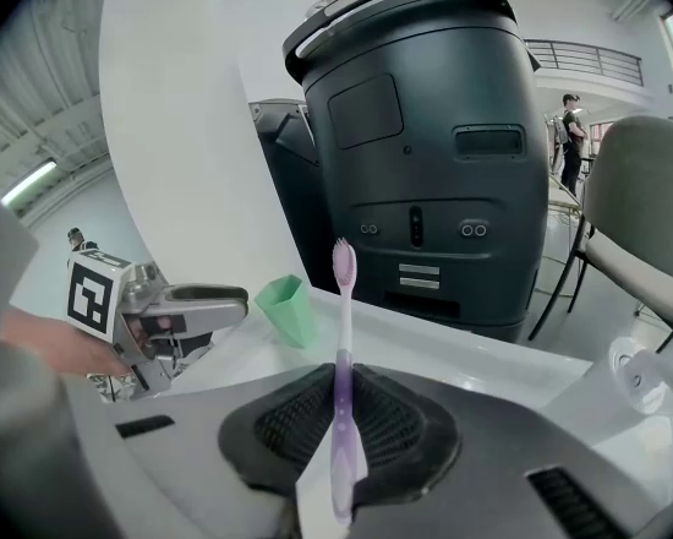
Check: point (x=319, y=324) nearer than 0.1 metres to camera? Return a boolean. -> False
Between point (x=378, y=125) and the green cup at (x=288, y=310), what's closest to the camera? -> The green cup at (x=288, y=310)
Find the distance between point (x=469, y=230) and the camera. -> About 0.309 metres
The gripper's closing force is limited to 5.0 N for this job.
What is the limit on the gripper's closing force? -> The closing force is limited to 5.0 N.
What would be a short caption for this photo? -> Gripper holding a toothbrush
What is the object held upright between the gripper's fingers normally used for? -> It is normally used for cleaning teeth.
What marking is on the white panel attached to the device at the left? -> It has a black and white square marker pattern, like a fiducial tag.
